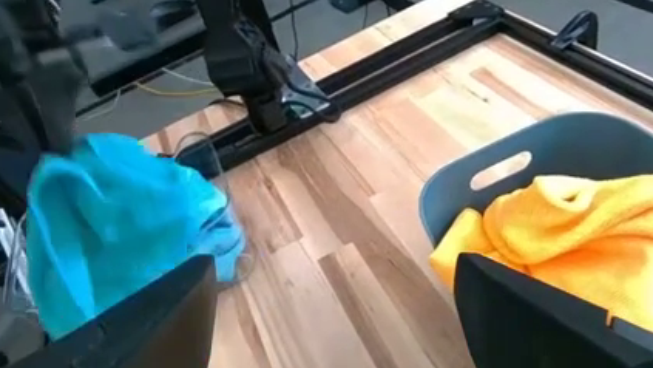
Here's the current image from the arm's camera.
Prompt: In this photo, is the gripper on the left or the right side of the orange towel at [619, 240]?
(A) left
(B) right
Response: (A)

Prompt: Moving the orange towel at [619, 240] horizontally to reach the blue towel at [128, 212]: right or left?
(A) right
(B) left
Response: (B)

